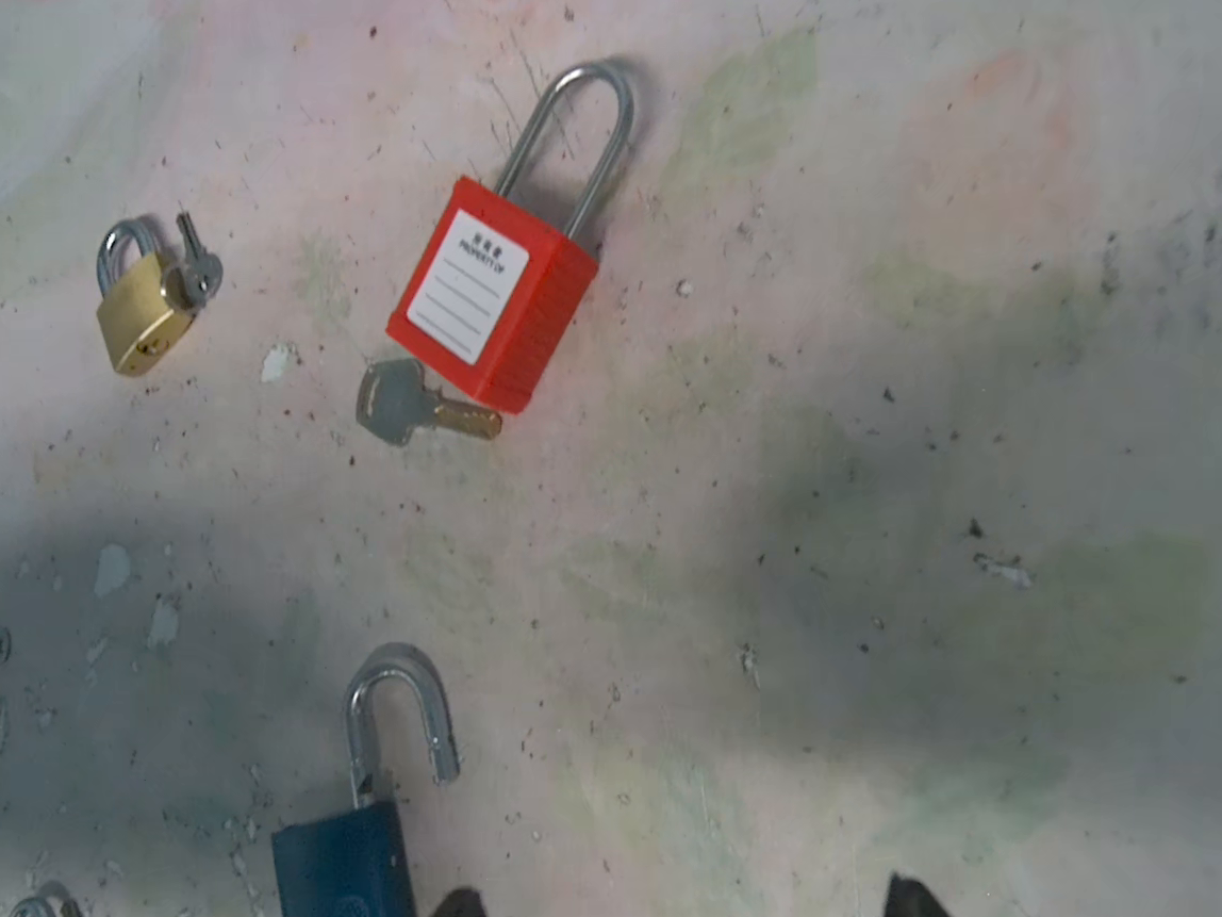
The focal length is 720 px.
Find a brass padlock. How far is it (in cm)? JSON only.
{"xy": [150, 301], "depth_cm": 25.1}
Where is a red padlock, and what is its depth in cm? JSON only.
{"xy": [483, 314], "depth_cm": 18.4}
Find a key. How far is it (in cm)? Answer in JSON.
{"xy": [398, 408], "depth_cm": 21.7}
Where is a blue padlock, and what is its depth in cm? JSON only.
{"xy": [342, 865], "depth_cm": 19.6}
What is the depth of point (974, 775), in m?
0.15
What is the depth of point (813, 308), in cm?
17.3
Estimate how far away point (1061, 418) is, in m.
0.15
